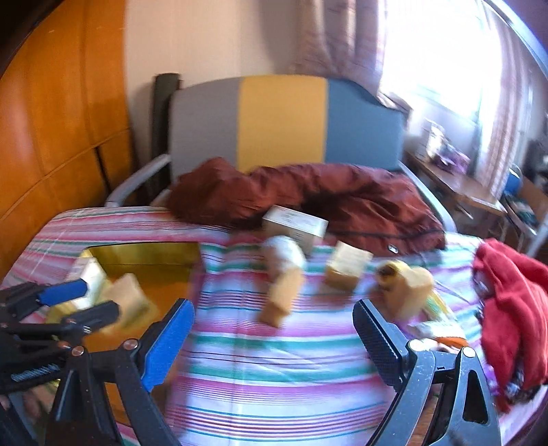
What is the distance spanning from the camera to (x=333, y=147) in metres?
0.83

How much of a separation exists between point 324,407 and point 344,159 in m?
0.90

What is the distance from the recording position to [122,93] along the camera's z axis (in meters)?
0.86

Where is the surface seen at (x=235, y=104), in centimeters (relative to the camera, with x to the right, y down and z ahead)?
(-17.1, -60.6, 79.2)

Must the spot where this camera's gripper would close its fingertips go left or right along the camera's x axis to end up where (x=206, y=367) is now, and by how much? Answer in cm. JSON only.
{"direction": "left", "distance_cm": 8.4}

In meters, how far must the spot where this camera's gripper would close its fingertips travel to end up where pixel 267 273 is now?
0.21

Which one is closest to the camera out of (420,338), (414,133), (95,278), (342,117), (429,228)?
(420,338)

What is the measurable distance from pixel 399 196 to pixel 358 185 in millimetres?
94

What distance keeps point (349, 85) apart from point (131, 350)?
104.1 centimetres

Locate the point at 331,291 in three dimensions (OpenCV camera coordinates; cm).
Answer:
(9.1, 8.0, 31.8)

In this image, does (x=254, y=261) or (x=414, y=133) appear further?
(x=414, y=133)

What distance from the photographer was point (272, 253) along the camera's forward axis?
326 mm

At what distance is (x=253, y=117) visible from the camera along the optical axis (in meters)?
0.81

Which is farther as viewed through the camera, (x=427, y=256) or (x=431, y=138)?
(x=431, y=138)

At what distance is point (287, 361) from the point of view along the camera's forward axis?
9.08 inches

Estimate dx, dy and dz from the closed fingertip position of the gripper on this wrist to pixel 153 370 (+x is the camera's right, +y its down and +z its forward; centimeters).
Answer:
(-4.9, 1.6, -6.6)

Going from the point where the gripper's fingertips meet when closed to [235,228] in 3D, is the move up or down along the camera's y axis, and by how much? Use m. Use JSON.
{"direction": "up", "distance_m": 0.061}

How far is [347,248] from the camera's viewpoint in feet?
1.10

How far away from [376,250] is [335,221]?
10.2 cm

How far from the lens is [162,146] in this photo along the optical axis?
0.97 m

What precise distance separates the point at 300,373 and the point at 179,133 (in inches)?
42.12

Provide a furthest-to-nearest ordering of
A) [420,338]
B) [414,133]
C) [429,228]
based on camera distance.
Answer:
1. [414,133]
2. [429,228]
3. [420,338]

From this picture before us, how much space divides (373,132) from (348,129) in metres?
0.12

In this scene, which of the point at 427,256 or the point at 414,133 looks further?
the point at 414,133

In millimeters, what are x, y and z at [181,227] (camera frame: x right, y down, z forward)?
(-200, -29, 429)

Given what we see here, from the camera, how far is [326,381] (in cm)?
20.9

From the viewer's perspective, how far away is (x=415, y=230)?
38.5 centimetres
